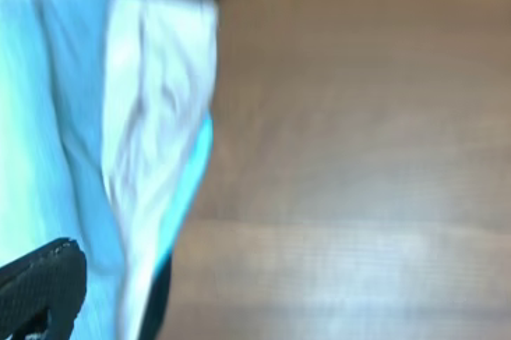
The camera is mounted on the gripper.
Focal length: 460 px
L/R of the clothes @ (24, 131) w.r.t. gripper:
left
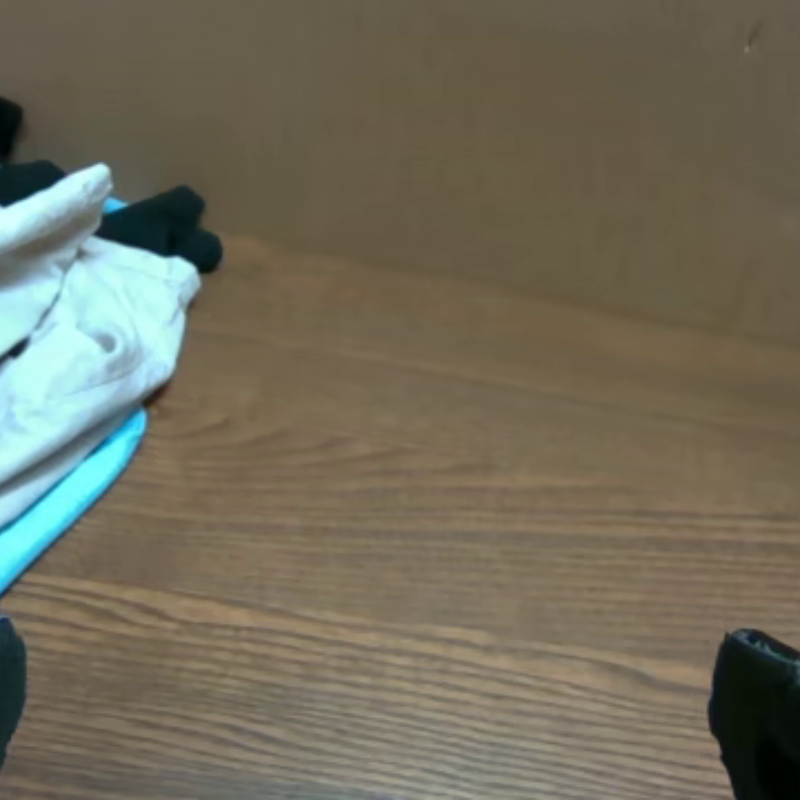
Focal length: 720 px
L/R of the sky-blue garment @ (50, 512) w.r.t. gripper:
left
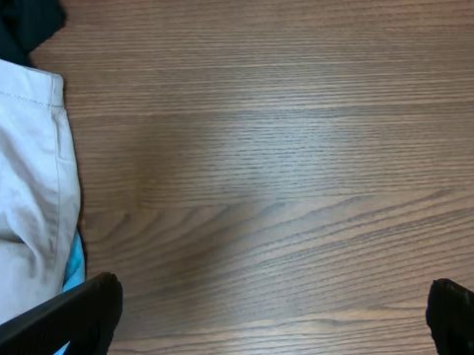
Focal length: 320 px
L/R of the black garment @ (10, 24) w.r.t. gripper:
left
